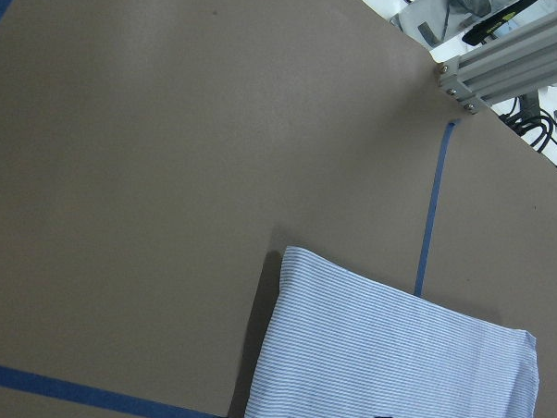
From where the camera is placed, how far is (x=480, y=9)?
51.8 centimetres

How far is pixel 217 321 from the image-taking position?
0.304 metres

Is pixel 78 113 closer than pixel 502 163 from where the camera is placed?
Yes

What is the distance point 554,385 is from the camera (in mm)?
527

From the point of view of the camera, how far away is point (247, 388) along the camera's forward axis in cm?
31.0

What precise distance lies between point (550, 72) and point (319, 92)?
0.224 meters

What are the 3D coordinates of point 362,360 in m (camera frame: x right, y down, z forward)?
(0.071, 0.128, 0.366)

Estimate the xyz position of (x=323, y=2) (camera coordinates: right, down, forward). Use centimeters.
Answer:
(4.2, -19.4, 40.3)

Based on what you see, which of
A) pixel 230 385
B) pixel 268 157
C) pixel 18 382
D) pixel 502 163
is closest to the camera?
pixel 18 382

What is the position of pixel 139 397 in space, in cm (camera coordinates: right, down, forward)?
(-8.7, 11.8, 26.9)

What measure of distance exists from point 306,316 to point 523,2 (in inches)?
16.39

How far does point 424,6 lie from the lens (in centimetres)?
56.6

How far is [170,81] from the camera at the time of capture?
0.310 meters

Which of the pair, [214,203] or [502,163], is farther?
[502,163]

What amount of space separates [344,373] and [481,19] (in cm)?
44.4

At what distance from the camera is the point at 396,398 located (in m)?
0.381

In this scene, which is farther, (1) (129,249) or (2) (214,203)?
(2) (214,203)

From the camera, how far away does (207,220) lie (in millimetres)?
310

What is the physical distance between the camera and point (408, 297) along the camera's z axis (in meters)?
0.405

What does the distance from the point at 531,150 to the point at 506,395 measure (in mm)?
312

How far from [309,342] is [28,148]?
239 mm

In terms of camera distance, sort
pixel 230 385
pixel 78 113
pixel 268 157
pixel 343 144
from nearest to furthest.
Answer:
pixel 78 113, pixel 230 385, pixel 268 157, pixel 343 144

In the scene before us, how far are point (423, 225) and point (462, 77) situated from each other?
0.162 metres
